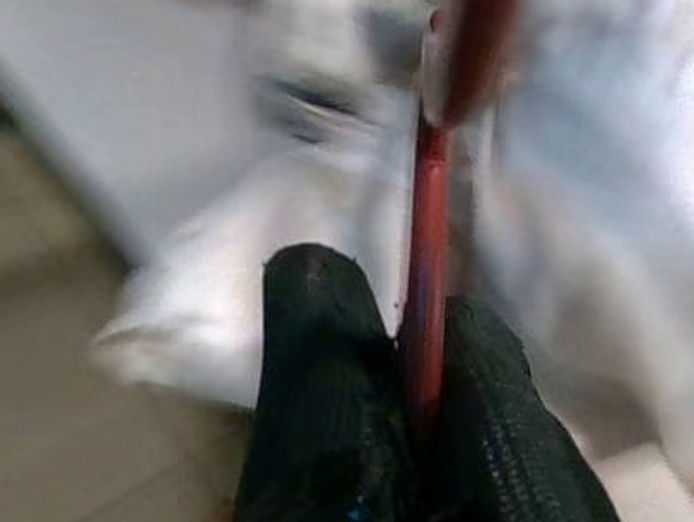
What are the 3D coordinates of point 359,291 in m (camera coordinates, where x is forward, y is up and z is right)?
(0.080, -0.004, 0.001)

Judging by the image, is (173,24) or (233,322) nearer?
(233,322)

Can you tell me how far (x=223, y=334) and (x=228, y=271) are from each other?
0.023 meters

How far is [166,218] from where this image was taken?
0.215 m

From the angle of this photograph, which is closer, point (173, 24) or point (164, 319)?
point (164, 319)

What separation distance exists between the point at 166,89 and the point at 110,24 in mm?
46

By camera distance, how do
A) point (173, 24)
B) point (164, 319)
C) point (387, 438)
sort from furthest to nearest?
point (173, 24), point (164, 319), point (387, 438)

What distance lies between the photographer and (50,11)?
0.274m

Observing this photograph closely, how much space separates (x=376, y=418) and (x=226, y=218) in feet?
0.536

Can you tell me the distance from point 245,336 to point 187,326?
1.6cm

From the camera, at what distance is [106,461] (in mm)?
890

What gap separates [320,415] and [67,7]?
0.270 meters

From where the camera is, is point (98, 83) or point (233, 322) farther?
point (98, 83)

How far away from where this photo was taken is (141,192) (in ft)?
0.722

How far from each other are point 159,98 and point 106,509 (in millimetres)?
749

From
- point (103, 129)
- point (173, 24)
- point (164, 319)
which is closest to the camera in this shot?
point (164, 319)

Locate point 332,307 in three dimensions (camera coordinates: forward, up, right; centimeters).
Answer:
(7.5, -0.5, -0.2)

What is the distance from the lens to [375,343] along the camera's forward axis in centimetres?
7.4

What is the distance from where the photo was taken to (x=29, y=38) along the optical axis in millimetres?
259

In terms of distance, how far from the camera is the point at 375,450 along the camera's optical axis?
0.200ft

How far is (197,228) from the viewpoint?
0.215 metres

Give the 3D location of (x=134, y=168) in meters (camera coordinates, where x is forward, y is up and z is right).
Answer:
(0.227, 0.030, -0.070)

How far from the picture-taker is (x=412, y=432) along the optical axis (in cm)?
7.0
